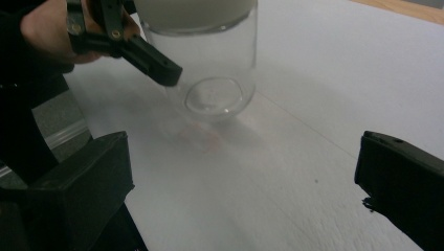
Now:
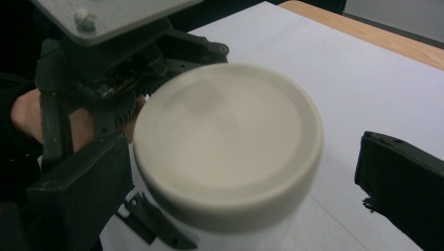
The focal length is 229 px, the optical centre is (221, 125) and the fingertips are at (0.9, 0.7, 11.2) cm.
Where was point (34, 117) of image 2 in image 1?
[43, 23]
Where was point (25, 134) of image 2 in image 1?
[33, 47]
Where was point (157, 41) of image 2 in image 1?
out of view
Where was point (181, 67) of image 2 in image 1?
out of view
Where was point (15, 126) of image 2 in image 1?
[25, 39]
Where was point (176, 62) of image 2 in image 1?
out of view
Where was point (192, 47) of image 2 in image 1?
out of view
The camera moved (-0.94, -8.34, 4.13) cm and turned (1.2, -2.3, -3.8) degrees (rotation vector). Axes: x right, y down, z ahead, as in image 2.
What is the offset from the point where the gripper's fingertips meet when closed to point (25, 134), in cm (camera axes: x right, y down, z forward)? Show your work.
In image 1: (33, 47)
Lens distortion: small
With the camera's turn undone = (33, 47) rotated by (-1.2, 2.3, 3.8) degrees = (54, 43)
Disparity in y = 43 - 134 = -91 px
Pixels from centre = 43 - 125 = -82 px
Depth = (focal length * move down - pixels from centre * move ahead) / disparity = (229 * (-8.34) - (-82) * 4.13) / (-91) = (-1909.86 - (-338.66)) / (-91) = -1571.2 / (-91) = 17.3 cm
Right of the camera: about -15.0 cm
Down from the camera: about 0.7 cm
From the fingertips = (right, down, depth) - fingertips = (-15.0, 0.7, 17.3) - (0.9, 0.7, 11.2) = (-15.9, 0.0, 6.1) cm
Would the fingertips close on that exact spot? no
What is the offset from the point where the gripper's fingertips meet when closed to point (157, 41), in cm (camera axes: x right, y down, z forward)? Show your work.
In image 1: out of view, so can't triangulate
Estimated depth: about 14.1 cm
Right of the camera = (x - centre x) * depth / focal length = (157 - 221) * 14.1 / 229 = -3.9 cm
Down from the camera = (y - centre y) * depth / focal length = (41 - 125) * 14.1 / 229 = -5.2 cm
From the fingertips = (right, down, depth) - fingertips = (-3.9, -5.2, 14.1) - (0.9, 0.7, 11.2) = (-4.8, -5.9, 2.9) cm
Would the fingertips close on that exact spot? no
